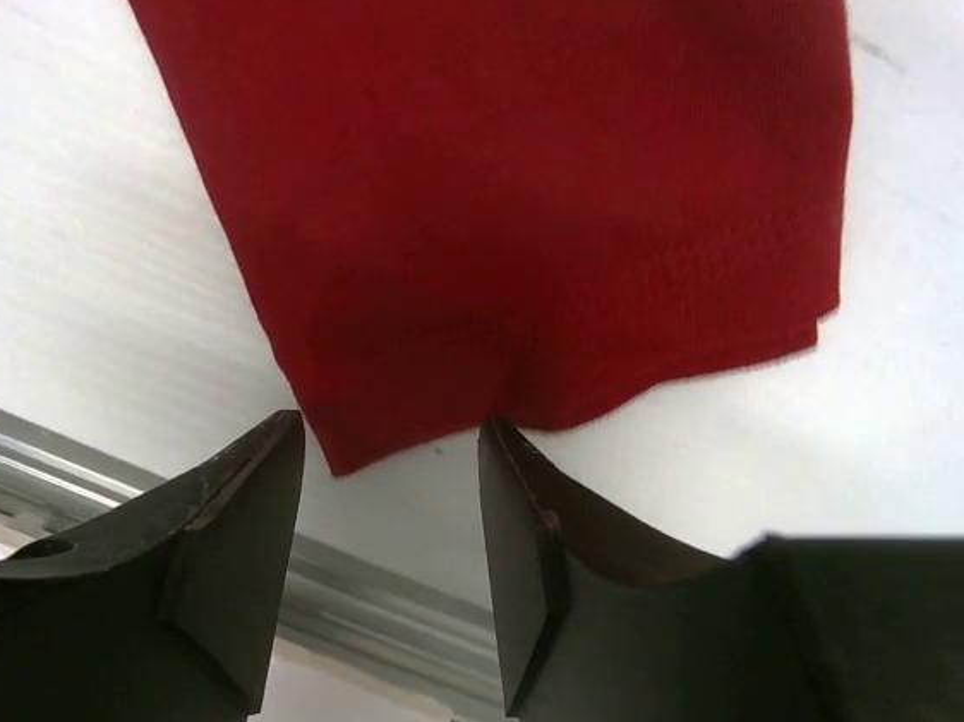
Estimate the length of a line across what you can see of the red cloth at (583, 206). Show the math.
Real size ≈ 12.5 cm
Edge pixels: (216, 206), (841, 206)
Size in the image = 841 − 216 = 625 px
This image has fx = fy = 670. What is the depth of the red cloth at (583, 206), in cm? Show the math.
Distance = focal length × real size ÷ size in the image = 670 × 12.5 ÷ 625 = 13.4 cm
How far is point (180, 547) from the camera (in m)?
0.08
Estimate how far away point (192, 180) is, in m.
0.14
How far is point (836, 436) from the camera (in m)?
0.16
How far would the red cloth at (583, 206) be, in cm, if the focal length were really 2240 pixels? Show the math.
Distance = focal length × real size ÷ size in the image = 2240 × 12.5 ÷ 625 = 44.8 cm
